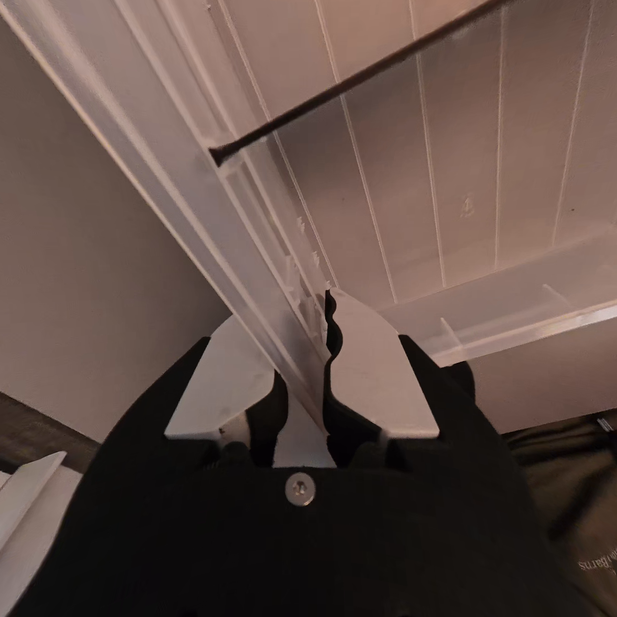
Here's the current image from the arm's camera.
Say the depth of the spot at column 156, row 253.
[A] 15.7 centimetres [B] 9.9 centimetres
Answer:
A
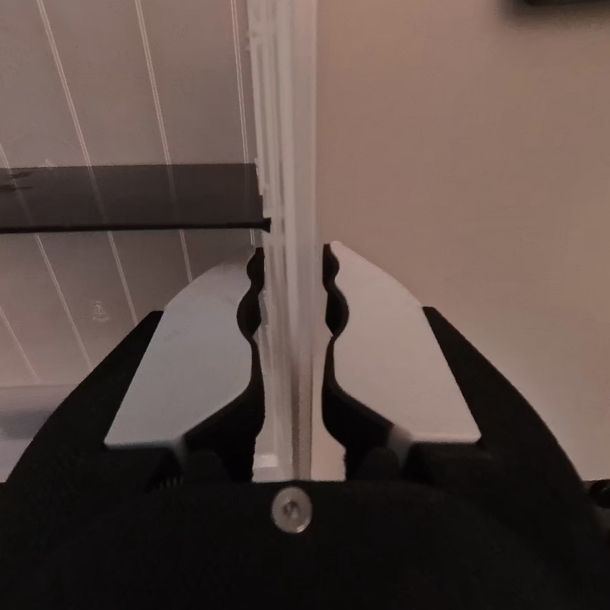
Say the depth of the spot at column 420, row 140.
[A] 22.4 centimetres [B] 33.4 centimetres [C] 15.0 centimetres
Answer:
C
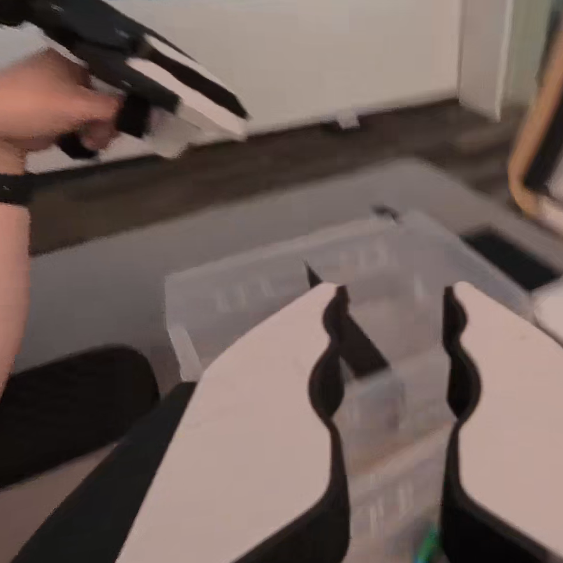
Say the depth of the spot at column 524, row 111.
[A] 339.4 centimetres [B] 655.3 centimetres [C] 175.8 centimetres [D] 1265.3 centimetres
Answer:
A
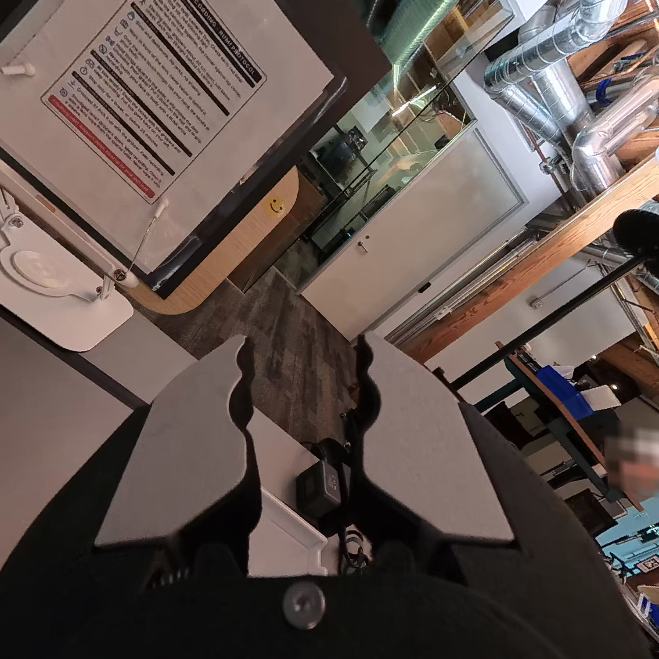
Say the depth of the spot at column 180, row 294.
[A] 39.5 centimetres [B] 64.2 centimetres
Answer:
A
